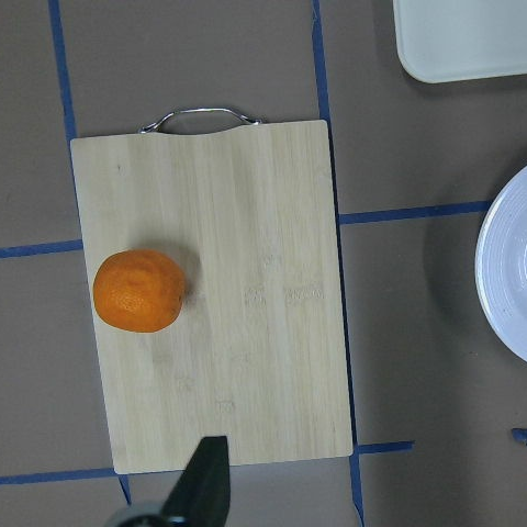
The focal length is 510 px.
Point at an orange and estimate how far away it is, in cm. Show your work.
Location: (141, 291)
Opposite edges: (140, 249), (140, 333)
Size in pixels = 333 - 249 = 84 px
Physical size: about 7.2 cm
Distance = focal length * physical size / size in pixels = 510 * 7.2 / 84 = 43.7 cm
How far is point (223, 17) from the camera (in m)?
0.472
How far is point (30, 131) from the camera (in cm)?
48.2
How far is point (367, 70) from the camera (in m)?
0.480
